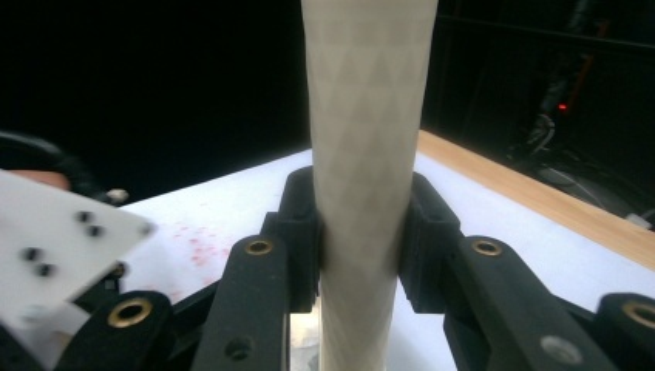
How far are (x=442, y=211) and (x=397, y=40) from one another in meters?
0.040

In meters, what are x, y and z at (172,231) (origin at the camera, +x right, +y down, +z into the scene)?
(-0.149, 0.044, 0.322)

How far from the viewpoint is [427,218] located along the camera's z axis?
0.076 m

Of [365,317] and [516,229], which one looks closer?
[365,317]

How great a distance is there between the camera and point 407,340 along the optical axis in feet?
0.752

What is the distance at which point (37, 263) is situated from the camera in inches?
4.30

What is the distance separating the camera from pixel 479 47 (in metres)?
1.143

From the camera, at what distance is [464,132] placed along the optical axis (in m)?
1.319

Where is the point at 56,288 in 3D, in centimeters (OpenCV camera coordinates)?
(-9.0, 3.4, 11.1)

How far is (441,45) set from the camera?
120.3 centimetres

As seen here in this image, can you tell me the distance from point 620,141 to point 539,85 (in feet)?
1.320

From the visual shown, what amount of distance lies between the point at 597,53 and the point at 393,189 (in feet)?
3.459

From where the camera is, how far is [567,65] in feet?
5.003

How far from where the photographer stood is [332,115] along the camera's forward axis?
67 millimetres

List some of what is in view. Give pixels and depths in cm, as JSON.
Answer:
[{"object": "red-tipped brush", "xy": [369, 155], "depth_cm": 6.9}]

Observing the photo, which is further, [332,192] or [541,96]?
[541,96]

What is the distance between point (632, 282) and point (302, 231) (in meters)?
0.330

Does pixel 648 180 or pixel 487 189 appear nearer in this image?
pixel 487 189
